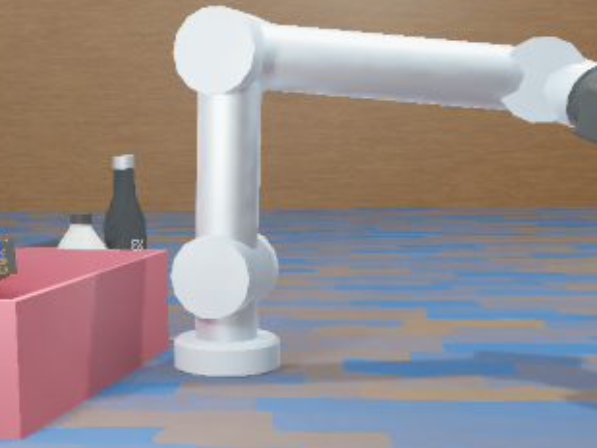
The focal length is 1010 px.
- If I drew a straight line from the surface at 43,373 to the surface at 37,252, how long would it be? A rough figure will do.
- 0.4 m
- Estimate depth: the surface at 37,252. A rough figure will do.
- 1.2 m
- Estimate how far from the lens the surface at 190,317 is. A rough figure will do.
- 1.4 m
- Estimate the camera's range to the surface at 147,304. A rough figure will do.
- 1.1 m
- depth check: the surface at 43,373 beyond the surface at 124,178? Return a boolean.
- false
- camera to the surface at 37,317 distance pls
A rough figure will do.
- 0.9 m
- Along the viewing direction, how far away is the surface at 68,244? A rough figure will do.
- 1.3 m
